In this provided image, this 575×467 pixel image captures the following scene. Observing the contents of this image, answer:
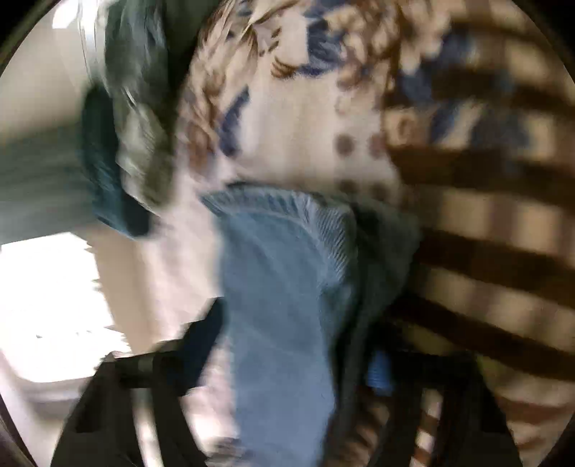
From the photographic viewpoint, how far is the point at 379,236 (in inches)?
3.07

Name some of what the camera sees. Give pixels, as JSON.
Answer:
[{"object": "brown checked cover", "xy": [485, 223]}, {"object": "pants", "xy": [284, 259]}]

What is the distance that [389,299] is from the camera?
0.079 meters

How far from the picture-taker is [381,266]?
7.8 centimetres

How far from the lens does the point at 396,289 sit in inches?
3.09

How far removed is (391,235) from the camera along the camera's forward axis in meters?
0.076

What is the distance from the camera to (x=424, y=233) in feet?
0.239

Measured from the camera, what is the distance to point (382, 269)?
0.078 m

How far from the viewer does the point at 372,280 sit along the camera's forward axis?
78 mm

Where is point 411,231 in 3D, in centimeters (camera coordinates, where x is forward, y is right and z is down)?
(7.2, 4.6, -0.4)
